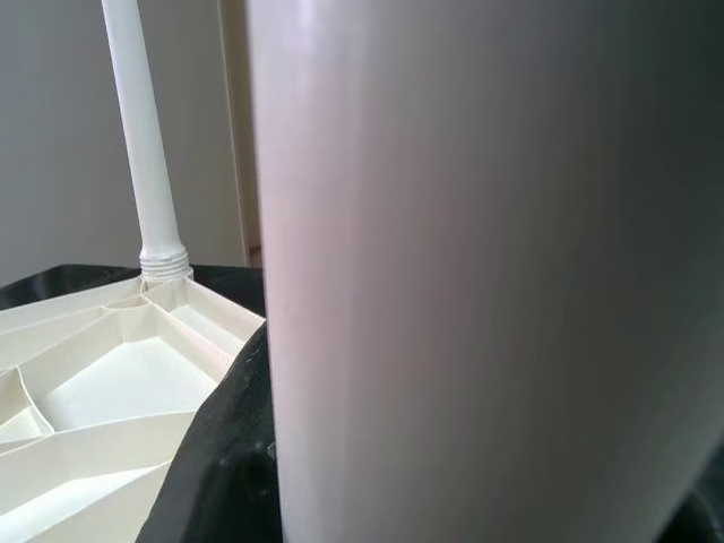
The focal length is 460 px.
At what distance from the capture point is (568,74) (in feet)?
0.146

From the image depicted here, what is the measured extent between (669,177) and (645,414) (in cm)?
3.1

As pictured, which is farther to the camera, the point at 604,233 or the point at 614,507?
the point at 614,507

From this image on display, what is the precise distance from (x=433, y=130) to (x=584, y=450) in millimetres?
46

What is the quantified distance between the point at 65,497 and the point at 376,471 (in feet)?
0.829

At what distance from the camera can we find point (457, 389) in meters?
0.054

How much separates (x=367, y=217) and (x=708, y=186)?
35 mm

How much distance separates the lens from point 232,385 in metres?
0.075

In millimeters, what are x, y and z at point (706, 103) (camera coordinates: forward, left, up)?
(43, -33, 15)

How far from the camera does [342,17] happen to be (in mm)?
45

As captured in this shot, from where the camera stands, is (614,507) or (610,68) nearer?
(610,68)

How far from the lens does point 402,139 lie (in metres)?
0.051

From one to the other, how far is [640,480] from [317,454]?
1.86 inches

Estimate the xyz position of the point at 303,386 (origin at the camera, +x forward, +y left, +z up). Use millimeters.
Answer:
(62, 8, -16)

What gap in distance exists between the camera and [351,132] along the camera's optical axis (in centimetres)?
5.1

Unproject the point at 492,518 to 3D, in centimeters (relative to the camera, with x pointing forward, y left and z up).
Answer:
(6.2, -1.8, -3.5)

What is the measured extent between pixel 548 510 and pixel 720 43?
0.060 m

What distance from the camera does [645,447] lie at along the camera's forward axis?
0.204 feet

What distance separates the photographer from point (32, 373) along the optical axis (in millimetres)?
337

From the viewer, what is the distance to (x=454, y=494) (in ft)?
0.197
